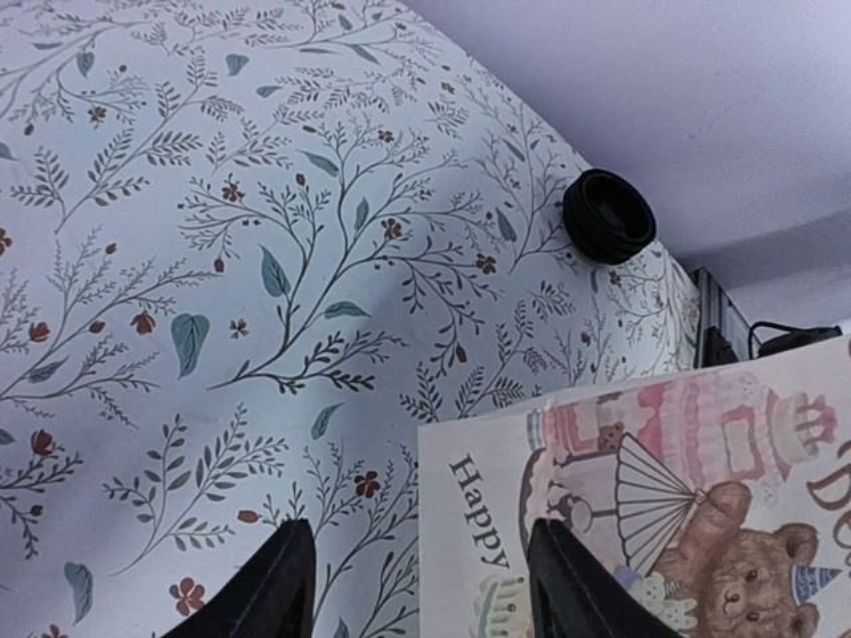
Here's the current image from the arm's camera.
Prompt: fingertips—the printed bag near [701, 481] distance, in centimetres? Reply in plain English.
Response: The printed bag near [701, 481] lies roughly 8.9 cm from the fingertips.

